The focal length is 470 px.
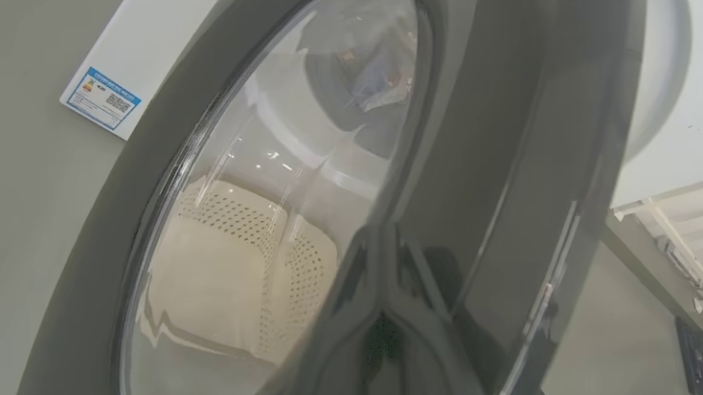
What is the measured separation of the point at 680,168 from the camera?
499mm

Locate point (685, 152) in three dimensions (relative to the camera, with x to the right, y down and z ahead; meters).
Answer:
(0.368, -0.048, 0.474)

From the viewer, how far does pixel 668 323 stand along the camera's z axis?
6.588 feet

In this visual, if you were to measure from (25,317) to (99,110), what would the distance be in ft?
0.845

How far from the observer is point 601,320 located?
1554 millimetres

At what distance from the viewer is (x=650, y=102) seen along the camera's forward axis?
399 millimetres

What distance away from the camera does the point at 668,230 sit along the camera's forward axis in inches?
72.16

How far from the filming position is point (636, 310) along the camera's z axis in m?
1.797

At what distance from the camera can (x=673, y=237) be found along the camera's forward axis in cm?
186.0

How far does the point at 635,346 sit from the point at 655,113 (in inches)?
63.34

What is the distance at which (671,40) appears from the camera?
0.342 m

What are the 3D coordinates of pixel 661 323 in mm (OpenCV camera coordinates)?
(1346, 556, 1942)

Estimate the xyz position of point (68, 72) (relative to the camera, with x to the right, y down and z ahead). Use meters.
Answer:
(-0.396, -0.177, 0.669)

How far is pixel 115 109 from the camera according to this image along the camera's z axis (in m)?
0.609
